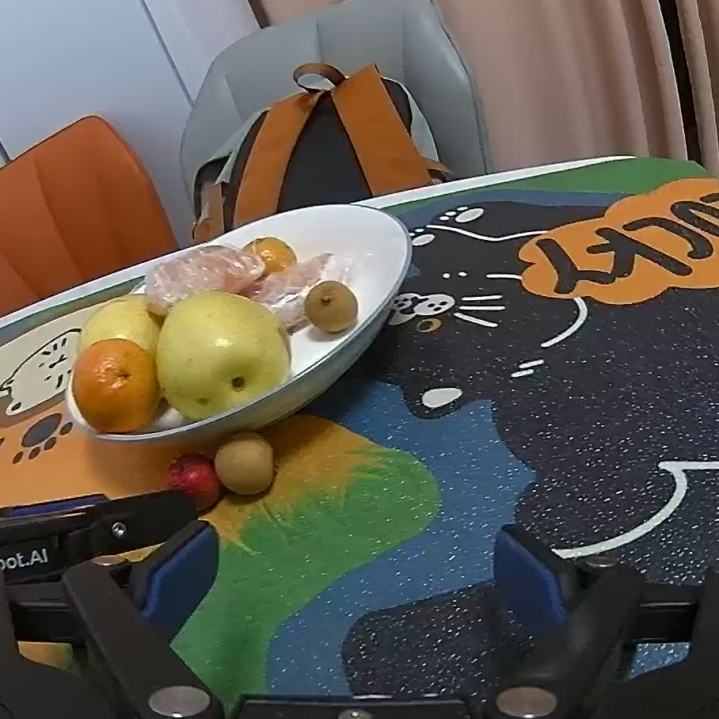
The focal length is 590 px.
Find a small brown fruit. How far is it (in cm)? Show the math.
Pixel: (330, 304)
Edges: (317, 327), (346, 287)
Size in the image = sqrt((346 - 317)^2 + (327 - 287)^2) = 49 px
Physical size: about 2.5 cm
Distance from the camera = focal length * physical size / size in the image = 590 * 2.5 / 49 = 30.1 cm
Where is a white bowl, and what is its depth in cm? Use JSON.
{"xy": [370, 237], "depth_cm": 32.4}
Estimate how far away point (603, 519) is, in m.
0.180
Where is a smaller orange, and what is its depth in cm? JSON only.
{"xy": [115, 372], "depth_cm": 23.9}
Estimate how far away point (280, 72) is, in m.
0.784
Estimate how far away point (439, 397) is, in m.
0.254
